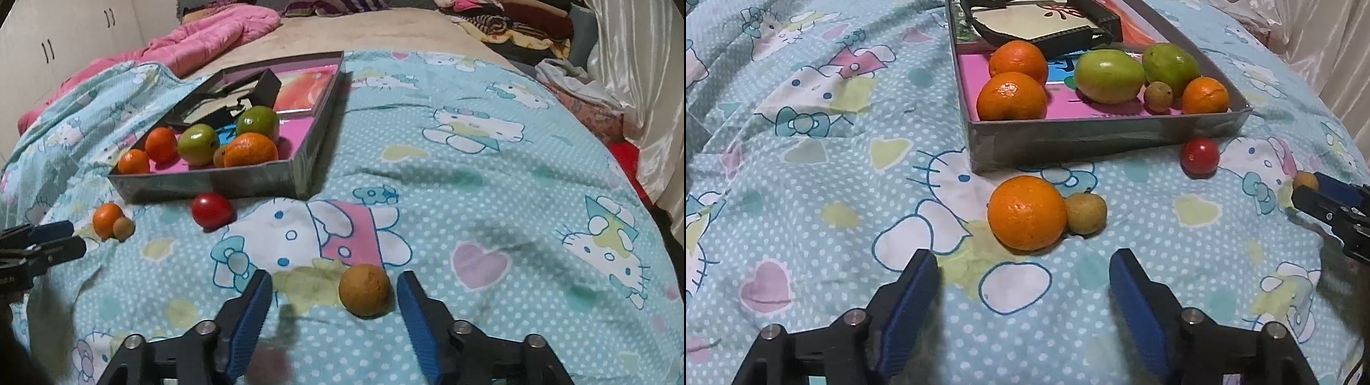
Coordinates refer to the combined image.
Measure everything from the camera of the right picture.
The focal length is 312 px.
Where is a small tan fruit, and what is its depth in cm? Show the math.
Location: (1086, 213)
Edges: (1085, 192), (1088, 235)
Size in the image = sqrt((1088 - 1085)^2 + (235 - 192)^2) = 43 px
Actual size ≈ 2.2 cm
Distance from the camera = focal length * actual size / size in the image = 312 * 2.2 / 43 = 16.0 cm
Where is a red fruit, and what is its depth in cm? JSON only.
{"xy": [1200, 156], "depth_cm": 18.7}
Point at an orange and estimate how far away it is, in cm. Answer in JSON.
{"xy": [1027, 213], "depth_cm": 13.9}
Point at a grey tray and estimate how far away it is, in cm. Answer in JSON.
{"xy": [1105, 134], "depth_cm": 17.9}
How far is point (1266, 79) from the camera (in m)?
0.305
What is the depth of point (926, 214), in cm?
14.6
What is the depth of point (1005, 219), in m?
0.139
